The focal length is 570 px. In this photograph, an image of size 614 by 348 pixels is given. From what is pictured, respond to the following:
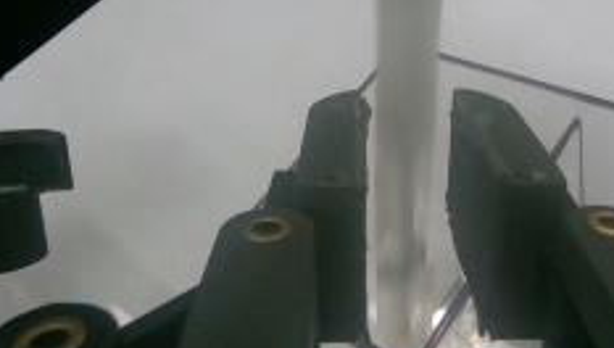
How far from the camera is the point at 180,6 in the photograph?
1.256 ft

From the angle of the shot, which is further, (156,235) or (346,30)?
(346,30)

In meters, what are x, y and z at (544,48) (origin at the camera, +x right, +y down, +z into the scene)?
(0.108, -0.057, 0.248)

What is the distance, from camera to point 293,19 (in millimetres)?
331

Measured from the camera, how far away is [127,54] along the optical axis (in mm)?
368

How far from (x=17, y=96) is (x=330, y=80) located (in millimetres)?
217

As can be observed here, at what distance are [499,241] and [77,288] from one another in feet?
0.750

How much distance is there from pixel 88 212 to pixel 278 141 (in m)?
0.099

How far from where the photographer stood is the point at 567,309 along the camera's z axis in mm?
70

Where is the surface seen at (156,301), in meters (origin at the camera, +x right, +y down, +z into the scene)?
(-0.060, 0.052, 0.242)

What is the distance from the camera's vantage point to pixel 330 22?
317mm

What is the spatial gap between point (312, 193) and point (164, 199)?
212 mm

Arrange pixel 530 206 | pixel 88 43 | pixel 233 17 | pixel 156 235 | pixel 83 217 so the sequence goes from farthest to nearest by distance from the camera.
pixel 88 43, pixel 233 17, pixel 83 217, pixel 156 235, pixel 530 206

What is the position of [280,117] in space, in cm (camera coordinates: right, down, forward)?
(-1.2, -2.8, 28.4)

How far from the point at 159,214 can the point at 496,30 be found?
0.595 ft

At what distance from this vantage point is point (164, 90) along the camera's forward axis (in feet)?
1.085

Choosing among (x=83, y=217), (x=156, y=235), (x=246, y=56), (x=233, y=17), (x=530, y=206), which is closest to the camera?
(x=530, y=206)

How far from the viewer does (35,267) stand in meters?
0.280

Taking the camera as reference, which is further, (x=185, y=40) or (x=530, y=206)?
(x=185, y=40)

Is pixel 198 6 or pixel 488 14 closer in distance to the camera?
pixel 488 14

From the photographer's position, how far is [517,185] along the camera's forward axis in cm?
7.1

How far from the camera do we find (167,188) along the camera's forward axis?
0.282 m

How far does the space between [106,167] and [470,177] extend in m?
0.255
